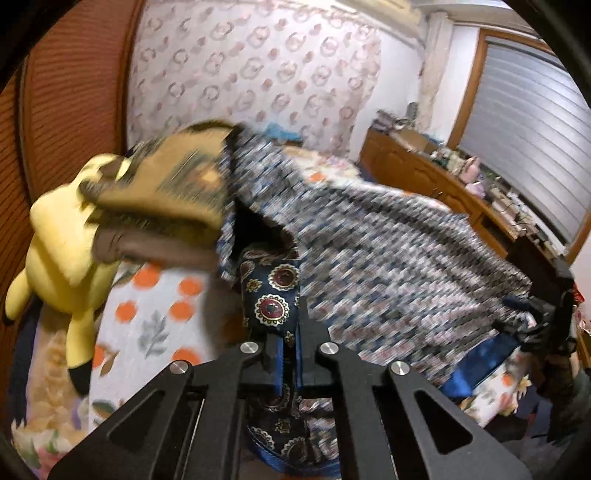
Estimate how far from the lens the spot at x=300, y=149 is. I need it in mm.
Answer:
1389 mm
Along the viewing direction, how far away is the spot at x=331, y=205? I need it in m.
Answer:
0.318 m
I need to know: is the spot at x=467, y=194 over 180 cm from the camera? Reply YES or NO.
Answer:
NO
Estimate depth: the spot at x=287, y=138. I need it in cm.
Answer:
178.9 cm
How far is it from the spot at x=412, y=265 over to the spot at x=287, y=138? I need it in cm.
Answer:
181.0 cm
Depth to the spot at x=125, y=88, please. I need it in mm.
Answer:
678 mm
